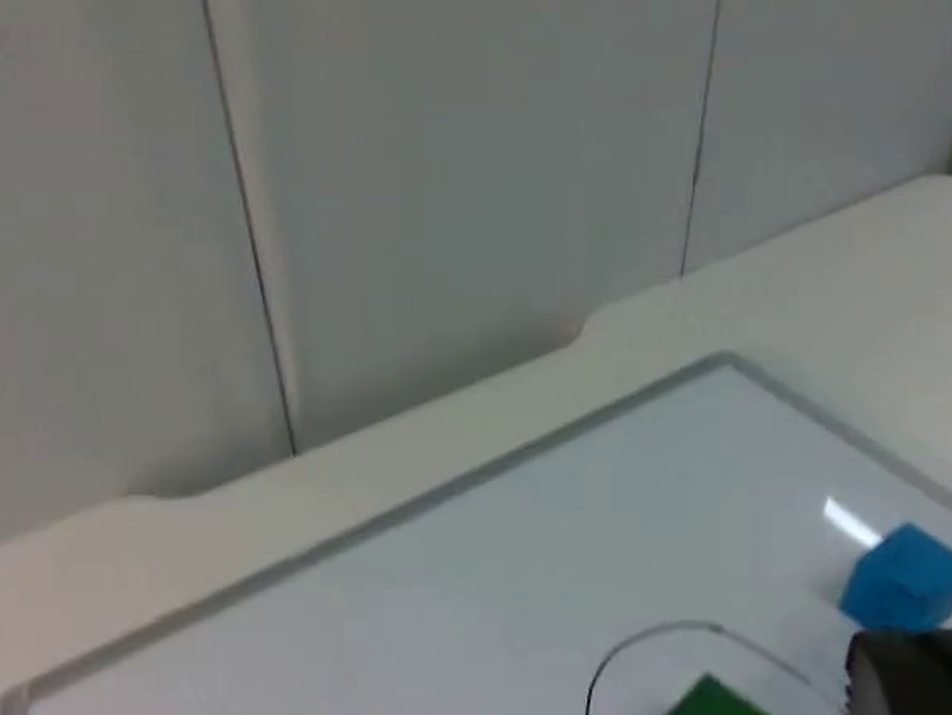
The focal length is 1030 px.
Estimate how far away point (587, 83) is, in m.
0.75
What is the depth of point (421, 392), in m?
0.84
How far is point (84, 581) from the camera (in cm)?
64.8
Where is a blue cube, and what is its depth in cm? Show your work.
Pixel: (905, 587)
Opposite edges: (862, 558), (949, 615)
Size in pixels = √((949 - 862)² + (615 - 558)²) = 104 px
Real size ≈ 6.3 cm
Distance = focal length · real size / size in pixels = 1030 · 6.3 / 104 = 62.4 cm
